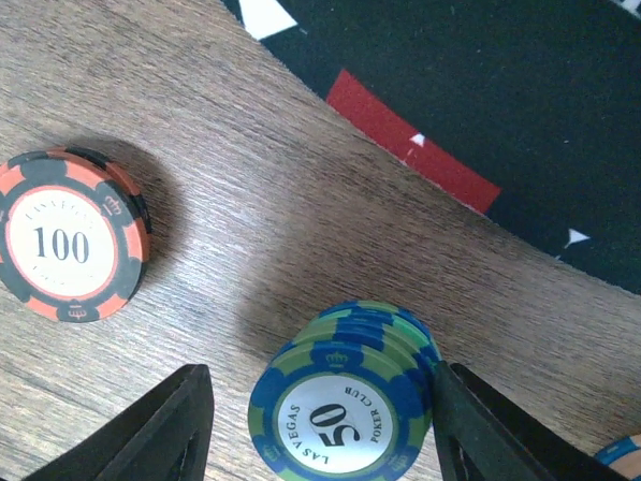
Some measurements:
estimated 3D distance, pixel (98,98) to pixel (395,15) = 0.07 metres
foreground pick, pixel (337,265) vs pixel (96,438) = pixel (96,438)
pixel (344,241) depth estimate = 0.10 metres
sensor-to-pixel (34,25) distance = 0.10 metres
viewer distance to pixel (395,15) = 0.09 metres
